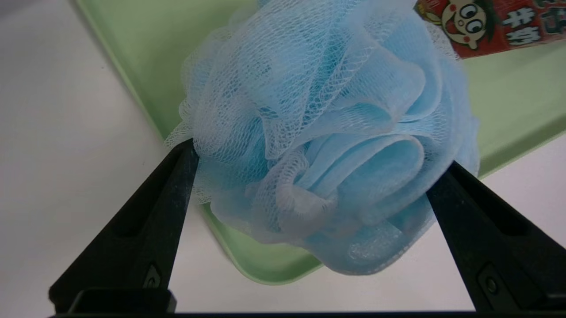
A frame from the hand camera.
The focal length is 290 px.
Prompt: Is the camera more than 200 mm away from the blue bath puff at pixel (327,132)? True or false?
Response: False.

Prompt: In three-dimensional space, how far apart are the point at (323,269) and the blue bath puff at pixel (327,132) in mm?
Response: 158 mm.

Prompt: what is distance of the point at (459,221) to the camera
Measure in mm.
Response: 90 mm.

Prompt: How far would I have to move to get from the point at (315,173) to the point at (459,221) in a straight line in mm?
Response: 48 mm.

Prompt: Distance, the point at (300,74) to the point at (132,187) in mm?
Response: 148 mm.

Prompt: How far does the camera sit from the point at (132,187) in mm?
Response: 185 mm.

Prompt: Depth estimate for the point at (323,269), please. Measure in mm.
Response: 217 mm.

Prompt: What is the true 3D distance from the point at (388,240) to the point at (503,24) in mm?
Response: 131 mm.

